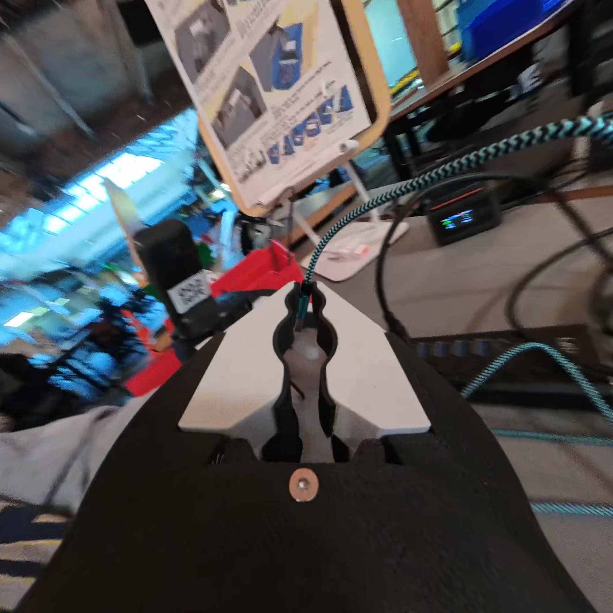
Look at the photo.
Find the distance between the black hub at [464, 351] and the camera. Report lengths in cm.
19.0
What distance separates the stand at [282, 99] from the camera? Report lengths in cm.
40.7
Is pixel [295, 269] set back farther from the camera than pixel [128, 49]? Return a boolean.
false
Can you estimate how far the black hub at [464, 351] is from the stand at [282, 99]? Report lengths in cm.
45.0
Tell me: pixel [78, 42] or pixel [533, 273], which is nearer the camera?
pixel [533, 273]
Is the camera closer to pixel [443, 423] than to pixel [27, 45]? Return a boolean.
true
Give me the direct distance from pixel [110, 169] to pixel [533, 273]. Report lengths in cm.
673.5
